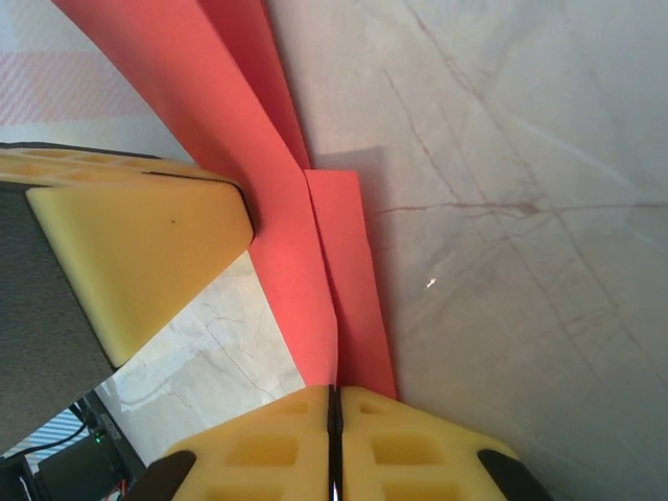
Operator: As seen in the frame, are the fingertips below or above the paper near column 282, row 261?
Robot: below
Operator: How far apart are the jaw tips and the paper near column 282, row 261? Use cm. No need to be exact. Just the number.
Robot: 4
